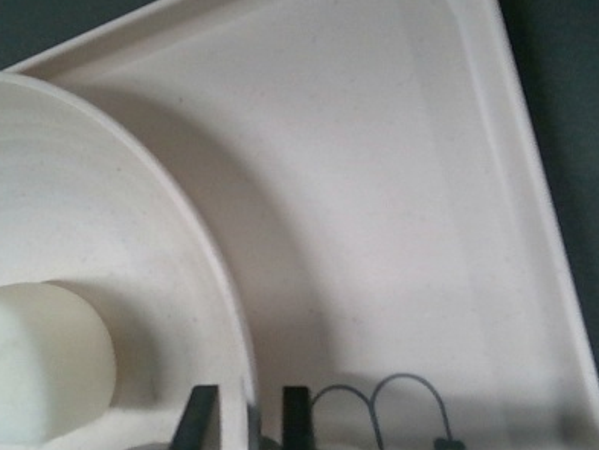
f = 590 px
- Let me know the depth of the spot at pixel [490, 394]. Report lengths in inches.
- roughly 6.3 inches
- What is the distance between the camera and the spot at pixel [22, 223], in inches?
- roughly 7.9 inches
- How far is the spot at pixel [206, 135] to the spot at pixel [570, 420], in inches?
- roughly 5.1 inches
- Could you estimate how far the spot at pixel [206, 135] is from the camera, in inches?
- roughly 7.2 inches
- Range to the spot at pixel [172, 87], in inches?
- roughly 7.3 inches
